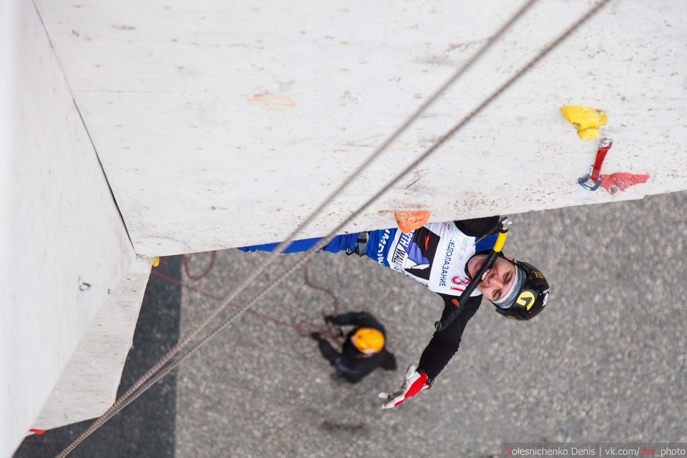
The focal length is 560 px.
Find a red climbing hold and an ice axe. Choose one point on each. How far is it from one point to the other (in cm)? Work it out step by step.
Red climbing hold: at (621, 182), depth ≈ 161.6 cm
Ice axe: at (477, 275), depth ≈ 216.2 cm
Gap in the image plane ≈ 42.8 cm
Depth gap = 216.2 − 161.6 = 54.6 cm
Straight-line distance = √(gap in the image plane² + depth gap²) = √(42.8² + 54.6²) = 69.4 cm
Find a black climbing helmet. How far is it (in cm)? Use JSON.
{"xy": [528, 295], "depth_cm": 226.7}
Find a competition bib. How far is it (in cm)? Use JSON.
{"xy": [429, 254], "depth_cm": 223.0}
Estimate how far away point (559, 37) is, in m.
1.266
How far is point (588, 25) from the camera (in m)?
1.256
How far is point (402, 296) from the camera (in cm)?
324.3
